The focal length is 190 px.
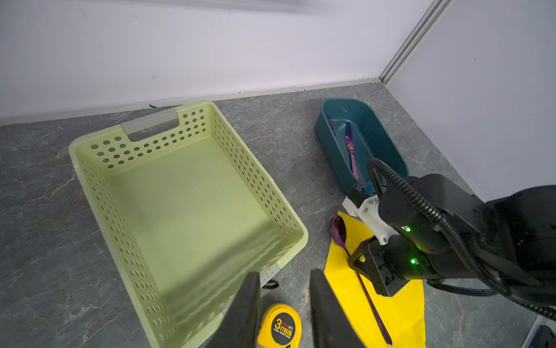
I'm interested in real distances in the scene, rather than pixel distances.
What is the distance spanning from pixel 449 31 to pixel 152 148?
34.27 inches

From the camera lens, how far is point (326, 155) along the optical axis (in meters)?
0.47

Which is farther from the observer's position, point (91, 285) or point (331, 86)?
point (331, 86)

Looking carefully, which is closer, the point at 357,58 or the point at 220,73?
the point at 220,73

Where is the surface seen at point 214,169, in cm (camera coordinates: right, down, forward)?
(-13.2, -0.5, 38.6)

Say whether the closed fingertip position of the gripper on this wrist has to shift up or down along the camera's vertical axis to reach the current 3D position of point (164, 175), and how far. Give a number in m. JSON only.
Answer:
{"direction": "up", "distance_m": 0.045}

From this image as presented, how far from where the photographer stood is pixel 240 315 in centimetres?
6.6

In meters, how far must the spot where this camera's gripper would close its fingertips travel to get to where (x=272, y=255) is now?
0.26

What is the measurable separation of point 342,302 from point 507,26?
29.62 inches

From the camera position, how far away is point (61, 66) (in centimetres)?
33.0

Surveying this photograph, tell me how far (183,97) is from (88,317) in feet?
1.35

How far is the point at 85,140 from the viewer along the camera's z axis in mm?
269

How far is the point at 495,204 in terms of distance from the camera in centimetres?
20.5

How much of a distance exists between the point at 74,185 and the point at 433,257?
1.705 feet

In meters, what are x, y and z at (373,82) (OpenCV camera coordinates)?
(0.340, -0.307, 0.723)

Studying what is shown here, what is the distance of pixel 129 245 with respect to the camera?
0.864ft

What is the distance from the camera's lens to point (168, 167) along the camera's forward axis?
1.195 ft

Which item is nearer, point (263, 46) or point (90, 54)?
point (90, 54)

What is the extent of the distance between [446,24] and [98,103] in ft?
3.14

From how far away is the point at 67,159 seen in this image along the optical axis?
0.33 meters

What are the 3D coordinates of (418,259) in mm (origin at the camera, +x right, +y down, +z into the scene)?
(168, 101, 240)

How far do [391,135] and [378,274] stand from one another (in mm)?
458

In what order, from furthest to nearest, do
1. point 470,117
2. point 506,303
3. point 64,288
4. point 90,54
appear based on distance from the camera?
point 470,117, point 506,303, point 90,54, point 64,288

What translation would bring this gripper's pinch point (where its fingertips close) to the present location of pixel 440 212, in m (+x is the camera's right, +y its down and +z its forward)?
(0.142, -0.017, 0.080)

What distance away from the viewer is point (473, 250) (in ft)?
0.59

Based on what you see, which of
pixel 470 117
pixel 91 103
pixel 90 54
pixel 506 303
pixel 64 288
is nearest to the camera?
pixel 64 288

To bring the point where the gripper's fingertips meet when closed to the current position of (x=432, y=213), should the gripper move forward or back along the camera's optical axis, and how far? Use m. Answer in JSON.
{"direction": "forward", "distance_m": 0.079}
